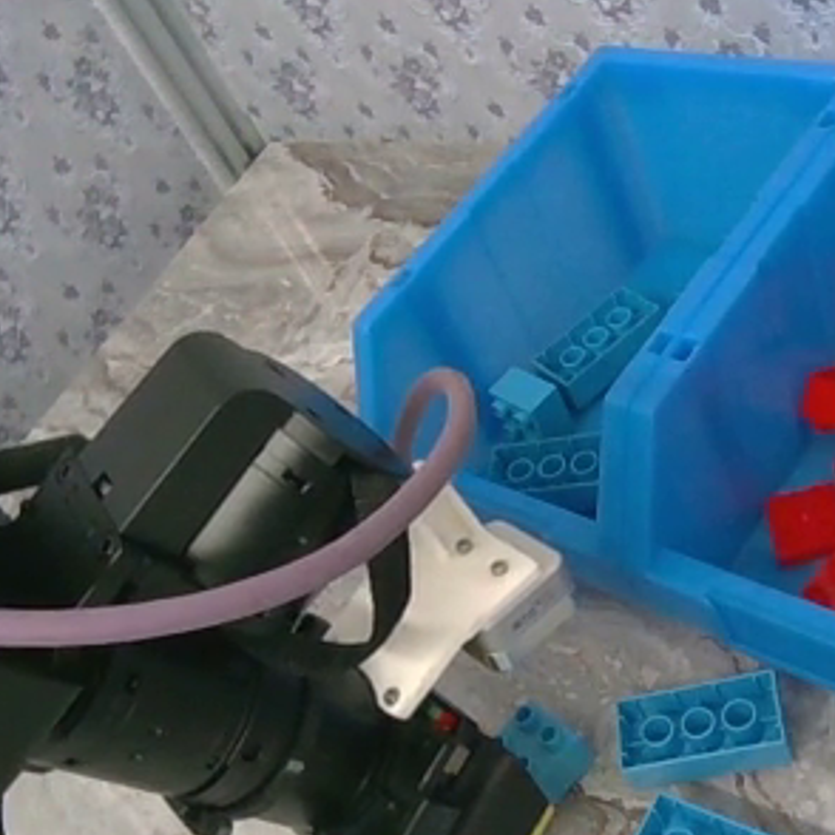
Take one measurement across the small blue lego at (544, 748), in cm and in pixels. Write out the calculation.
Real size ≈ 3.6 cm
Edge pixels: (513, 717), (578, 781)
Size in pixels = √((578 - 513)² + (781 - 717)²) = 91 px
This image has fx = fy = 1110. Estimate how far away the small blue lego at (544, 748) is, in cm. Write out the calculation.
Depth = focal length · real size / size in pixels = 1110 · 3.6 / 91 = 43.9 cm
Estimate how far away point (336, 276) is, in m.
0.716
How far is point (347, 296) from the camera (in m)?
0.699
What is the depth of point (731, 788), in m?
0.428
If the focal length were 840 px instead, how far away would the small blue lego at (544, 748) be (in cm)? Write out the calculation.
Depth = focal length · real size / size in pixels = 840 · 3.6 / 91 = 33.2 cm
